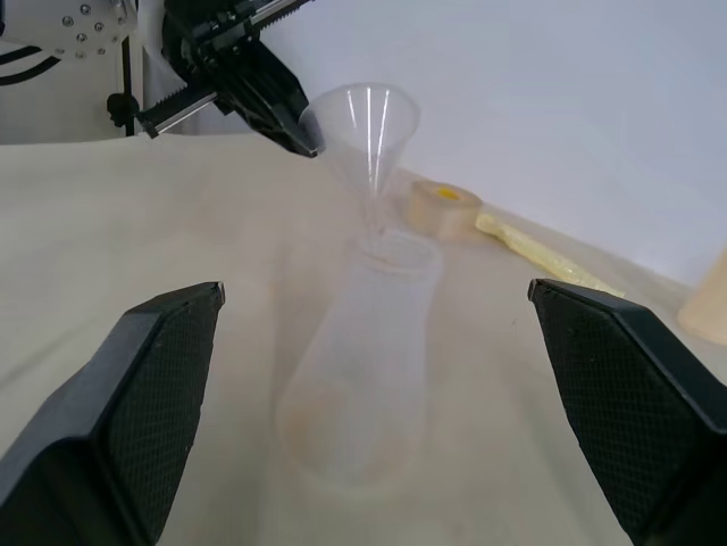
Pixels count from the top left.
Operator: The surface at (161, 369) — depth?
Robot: About 6.9 cm
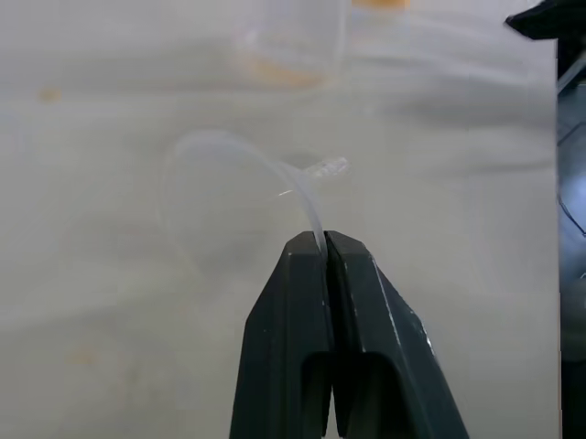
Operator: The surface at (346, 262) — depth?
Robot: About 7.4 cm
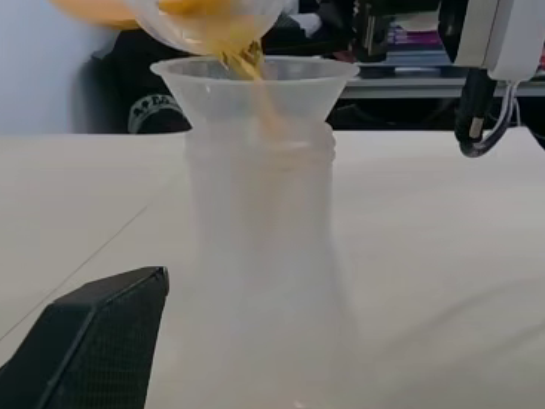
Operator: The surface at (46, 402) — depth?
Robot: About 6.1 cm
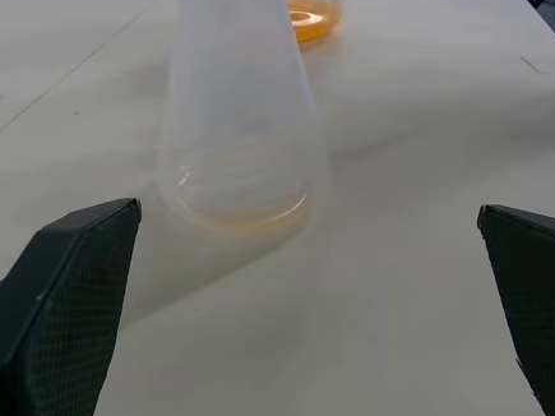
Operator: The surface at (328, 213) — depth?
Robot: About 25.2 cm
